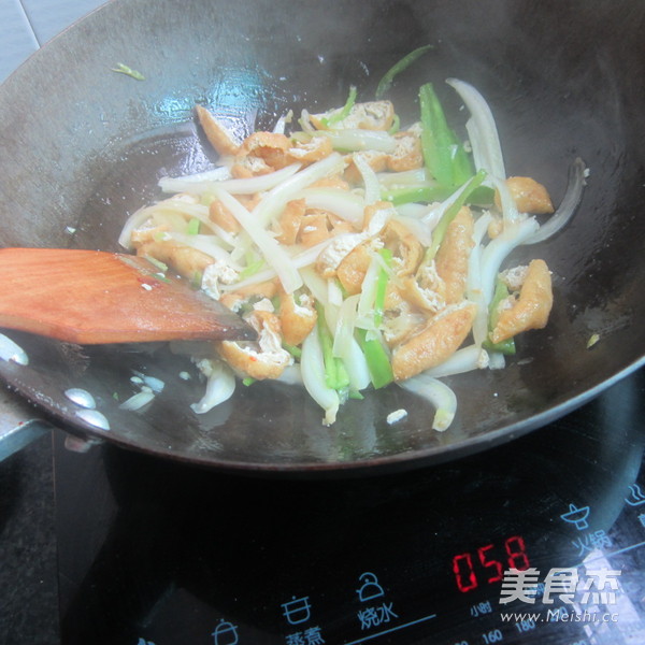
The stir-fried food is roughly 19.8 cm across.
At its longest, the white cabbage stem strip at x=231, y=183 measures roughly 6.7 cm.
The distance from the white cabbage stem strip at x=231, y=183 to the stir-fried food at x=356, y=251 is 7.9 cm.
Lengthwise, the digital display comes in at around 2.8 cm.
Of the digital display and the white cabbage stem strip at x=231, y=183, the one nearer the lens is the digital display.
